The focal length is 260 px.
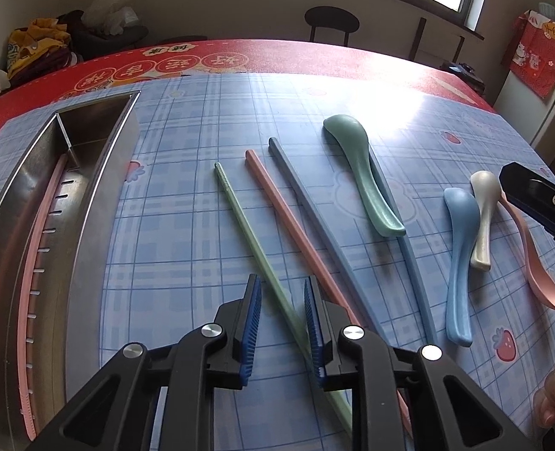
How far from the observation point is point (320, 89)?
282 mm

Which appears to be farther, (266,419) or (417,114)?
(417,114)

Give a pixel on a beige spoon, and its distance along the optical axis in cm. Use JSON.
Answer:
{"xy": [485, 213], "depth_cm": 17.0}

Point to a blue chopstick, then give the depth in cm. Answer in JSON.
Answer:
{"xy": [415, 268], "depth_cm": 14.1}

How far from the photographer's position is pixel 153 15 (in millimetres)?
749

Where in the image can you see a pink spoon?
[533, 251]

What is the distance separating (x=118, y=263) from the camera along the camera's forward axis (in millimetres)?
129

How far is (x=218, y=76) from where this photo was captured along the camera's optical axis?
284mm

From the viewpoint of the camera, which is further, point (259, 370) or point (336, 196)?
point (336, 196)

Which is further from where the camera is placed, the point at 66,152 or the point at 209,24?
the point at 209,24

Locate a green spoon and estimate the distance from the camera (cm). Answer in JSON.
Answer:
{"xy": [363, 174], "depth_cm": 18.3}

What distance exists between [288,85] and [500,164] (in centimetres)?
30.0

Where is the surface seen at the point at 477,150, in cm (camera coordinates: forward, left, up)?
(25.7, -26.1, 9.5)

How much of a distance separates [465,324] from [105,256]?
0.209 meters

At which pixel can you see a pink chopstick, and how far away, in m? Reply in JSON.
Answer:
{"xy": [287, 217], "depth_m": 0.155}

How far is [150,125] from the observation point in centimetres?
21.0

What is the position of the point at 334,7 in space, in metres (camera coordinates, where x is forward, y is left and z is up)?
(0.858, -0.258, 0.987)

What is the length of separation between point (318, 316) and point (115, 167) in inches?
5.78

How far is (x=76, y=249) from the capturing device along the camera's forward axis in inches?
3.48

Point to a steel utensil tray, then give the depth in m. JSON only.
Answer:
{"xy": [83, 204], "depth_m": 0.102}

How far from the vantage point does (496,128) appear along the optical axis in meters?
0.328

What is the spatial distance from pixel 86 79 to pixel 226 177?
1.204 feet

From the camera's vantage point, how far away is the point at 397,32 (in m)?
0.967
